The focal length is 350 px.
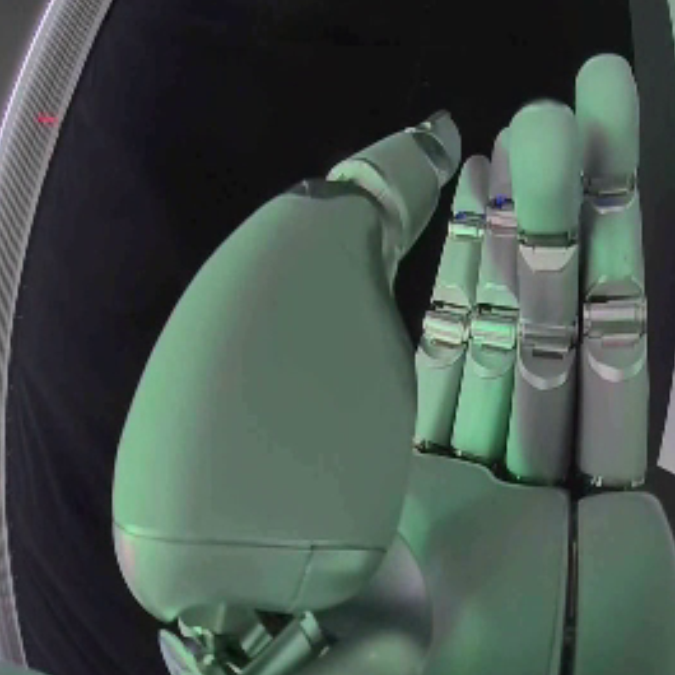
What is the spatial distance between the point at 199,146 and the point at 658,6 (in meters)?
0.855

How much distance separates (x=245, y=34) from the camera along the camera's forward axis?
69.9 centimetres

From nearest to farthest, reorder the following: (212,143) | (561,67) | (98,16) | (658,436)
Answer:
(658,436), (561,67), (212,143), (98,16)

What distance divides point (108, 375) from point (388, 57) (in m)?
0.931

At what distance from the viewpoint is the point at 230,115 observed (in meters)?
0.708

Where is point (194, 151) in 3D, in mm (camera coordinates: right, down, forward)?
(-348, -336, 741)

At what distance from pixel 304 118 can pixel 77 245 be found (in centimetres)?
78.5

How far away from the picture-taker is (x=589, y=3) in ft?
1.467

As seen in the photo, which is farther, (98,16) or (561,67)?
(98,16)

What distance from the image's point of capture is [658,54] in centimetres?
17.1

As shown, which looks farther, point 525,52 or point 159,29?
point 159,29

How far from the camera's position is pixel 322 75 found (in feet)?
2.084

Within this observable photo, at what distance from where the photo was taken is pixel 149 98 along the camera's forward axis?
2.645ft

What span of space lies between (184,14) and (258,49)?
1.140 feet

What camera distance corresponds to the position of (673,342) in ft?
0.554

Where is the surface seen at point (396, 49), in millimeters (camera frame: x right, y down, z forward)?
(108, -458, 584)

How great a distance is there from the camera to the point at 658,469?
168 mm

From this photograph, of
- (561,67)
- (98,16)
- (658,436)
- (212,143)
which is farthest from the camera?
(98,16)

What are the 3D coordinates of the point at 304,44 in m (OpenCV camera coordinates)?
(-0.088, -0.507, 0.648)

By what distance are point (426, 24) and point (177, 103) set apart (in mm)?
639

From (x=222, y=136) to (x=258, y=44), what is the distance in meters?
0.199

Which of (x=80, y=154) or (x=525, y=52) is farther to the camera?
(x=80, y=154)

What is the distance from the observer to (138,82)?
2.713 feet
